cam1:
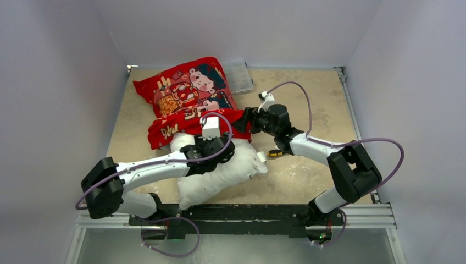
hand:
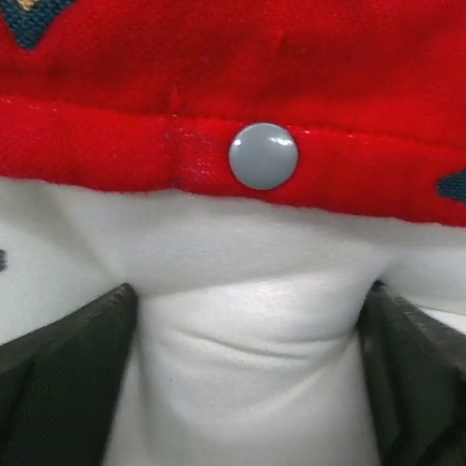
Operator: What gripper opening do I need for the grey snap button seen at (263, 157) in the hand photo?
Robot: 1.5 cm
